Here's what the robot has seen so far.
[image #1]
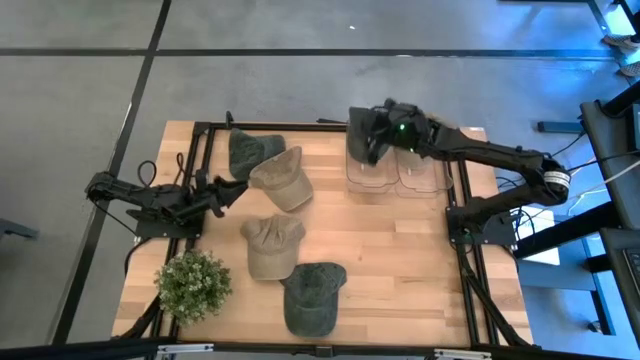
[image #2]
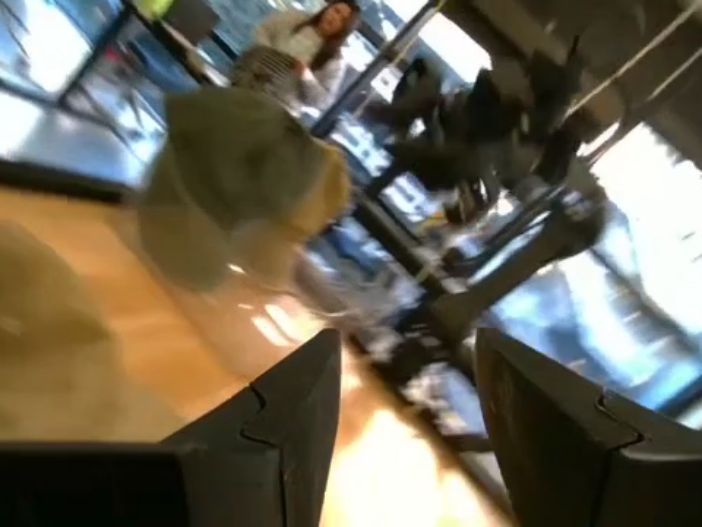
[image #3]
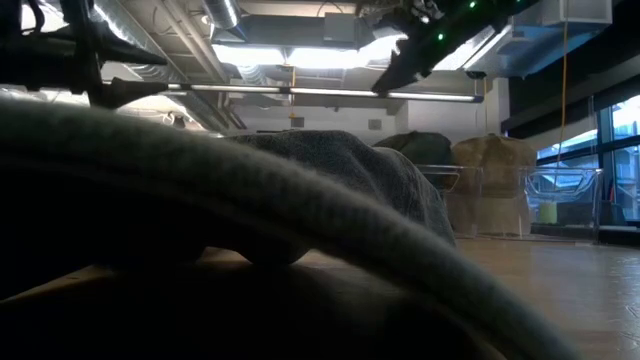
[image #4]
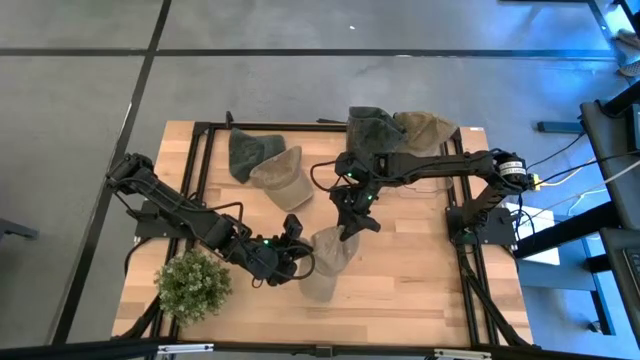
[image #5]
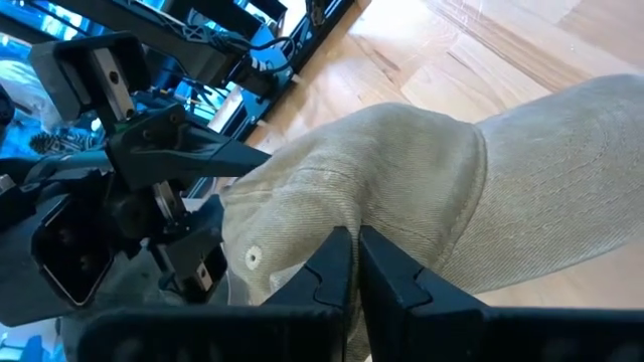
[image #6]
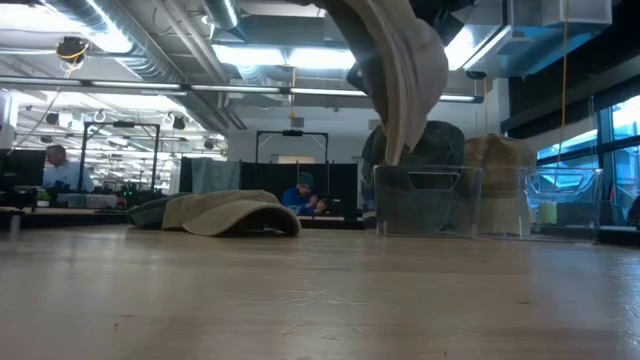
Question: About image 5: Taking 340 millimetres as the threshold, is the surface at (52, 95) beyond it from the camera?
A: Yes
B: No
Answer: B

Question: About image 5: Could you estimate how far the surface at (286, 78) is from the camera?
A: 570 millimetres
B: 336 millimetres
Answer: A

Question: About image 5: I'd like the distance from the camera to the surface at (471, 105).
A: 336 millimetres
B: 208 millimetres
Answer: A

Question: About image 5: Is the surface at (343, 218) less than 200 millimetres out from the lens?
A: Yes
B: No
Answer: A

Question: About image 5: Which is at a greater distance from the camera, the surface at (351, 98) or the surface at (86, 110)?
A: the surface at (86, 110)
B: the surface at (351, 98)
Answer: B

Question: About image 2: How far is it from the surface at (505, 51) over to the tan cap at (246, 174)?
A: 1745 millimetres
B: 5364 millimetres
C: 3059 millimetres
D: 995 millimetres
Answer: C

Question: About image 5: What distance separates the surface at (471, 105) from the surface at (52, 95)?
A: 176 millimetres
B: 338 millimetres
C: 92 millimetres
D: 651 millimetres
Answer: B

